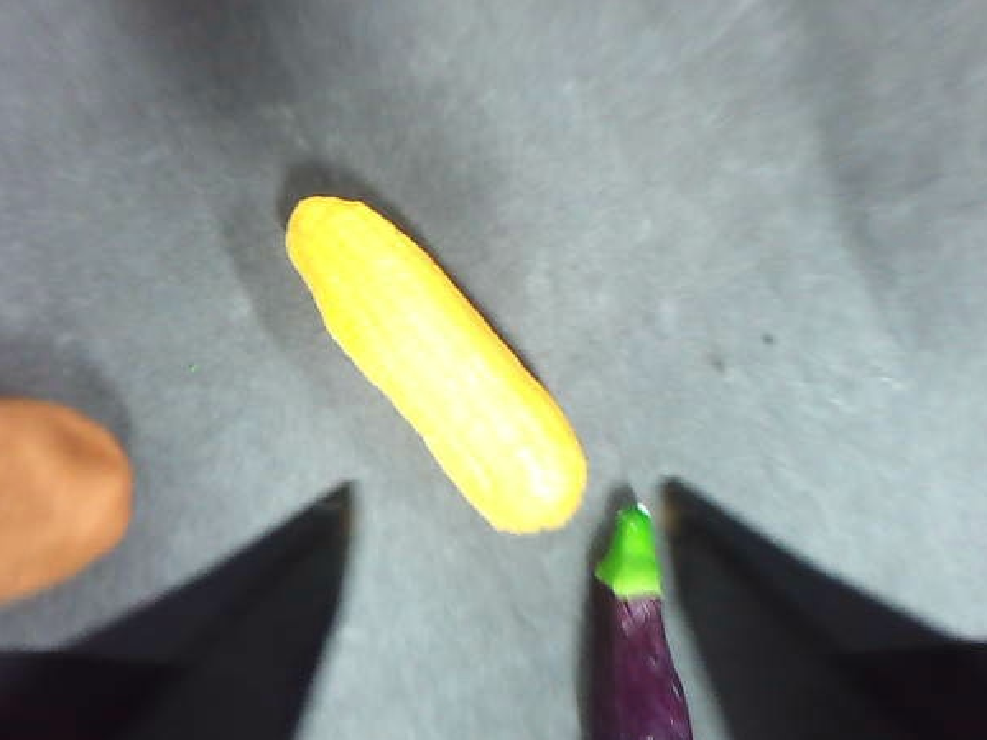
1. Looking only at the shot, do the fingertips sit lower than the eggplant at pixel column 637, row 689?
no
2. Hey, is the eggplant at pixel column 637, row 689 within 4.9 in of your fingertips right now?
no
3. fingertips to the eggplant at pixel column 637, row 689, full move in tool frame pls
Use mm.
right by 44 mm, down by 128 mm and forward by 87 mm
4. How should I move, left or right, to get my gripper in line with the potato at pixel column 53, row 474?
left
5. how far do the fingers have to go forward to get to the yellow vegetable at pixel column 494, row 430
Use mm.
~100 mm
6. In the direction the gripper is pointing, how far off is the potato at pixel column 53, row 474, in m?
~0.063 m
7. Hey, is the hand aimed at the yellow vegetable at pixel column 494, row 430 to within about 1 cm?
no
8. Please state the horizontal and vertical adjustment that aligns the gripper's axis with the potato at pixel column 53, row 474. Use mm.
left by 123 mm and down by 30 mm
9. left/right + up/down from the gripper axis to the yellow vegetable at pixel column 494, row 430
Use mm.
left by 5 mm and down by 35 mm
